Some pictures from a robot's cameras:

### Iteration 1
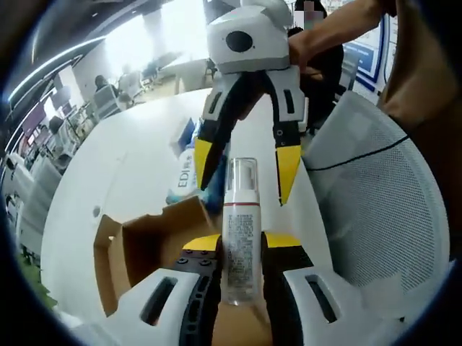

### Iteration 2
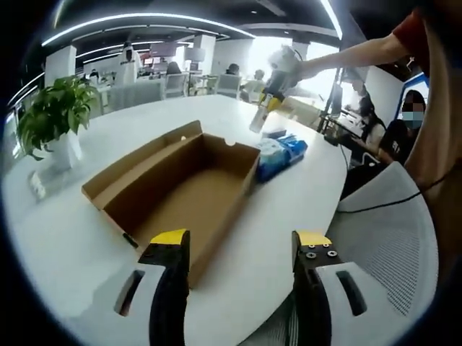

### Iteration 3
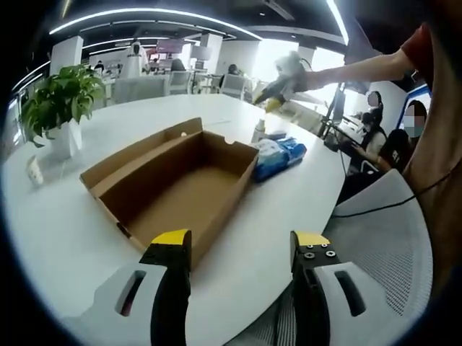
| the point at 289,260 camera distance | 231 millimeters |
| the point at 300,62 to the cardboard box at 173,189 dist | 456 millimeters |
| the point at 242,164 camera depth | 368 millimeters |
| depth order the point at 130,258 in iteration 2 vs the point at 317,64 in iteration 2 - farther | the point at 317,64 in iteration 2 |
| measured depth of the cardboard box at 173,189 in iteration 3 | 307 millimeters |
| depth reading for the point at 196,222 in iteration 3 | 256 millimeters |
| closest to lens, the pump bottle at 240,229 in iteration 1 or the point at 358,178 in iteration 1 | the pump bottle at 240,229 in iteration 1 |
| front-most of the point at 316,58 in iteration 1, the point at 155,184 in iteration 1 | the point at 155,184 in iteration 1 |
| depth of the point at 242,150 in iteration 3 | 352 millimeters |
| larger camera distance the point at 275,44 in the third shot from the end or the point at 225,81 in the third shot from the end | the point at 225,81 in the third shot from the end |
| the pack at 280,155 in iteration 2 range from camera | 410 millimeters |
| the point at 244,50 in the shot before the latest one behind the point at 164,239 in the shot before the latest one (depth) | 4484 millimeters |
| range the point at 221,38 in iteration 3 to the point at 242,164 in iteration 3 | 7032 millimeters |
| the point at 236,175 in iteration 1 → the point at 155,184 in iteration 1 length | 309 millimeters |
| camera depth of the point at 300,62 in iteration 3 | 321 millimeters |
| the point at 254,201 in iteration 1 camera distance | 116 millimeters |
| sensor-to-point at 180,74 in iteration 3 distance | 2157 millimeters |
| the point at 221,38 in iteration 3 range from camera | 4738 millimeters |
